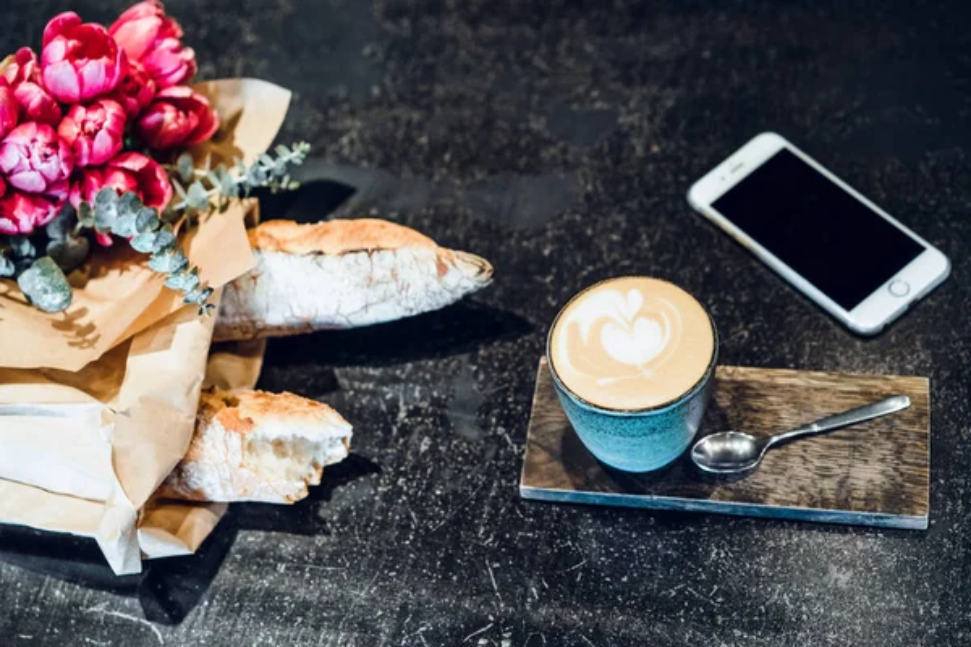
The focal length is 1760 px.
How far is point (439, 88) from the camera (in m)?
1.158
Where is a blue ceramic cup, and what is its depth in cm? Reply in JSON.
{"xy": [640, 422], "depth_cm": 87.3}
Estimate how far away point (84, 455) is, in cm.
92.3
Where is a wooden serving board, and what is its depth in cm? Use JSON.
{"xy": [785, 473], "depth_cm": 92.1}
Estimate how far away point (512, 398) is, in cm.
99.7
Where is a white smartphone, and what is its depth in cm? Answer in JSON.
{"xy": [818, 233], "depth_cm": 101.6}
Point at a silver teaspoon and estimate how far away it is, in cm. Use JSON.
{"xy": [756, 448], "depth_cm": 92.7}
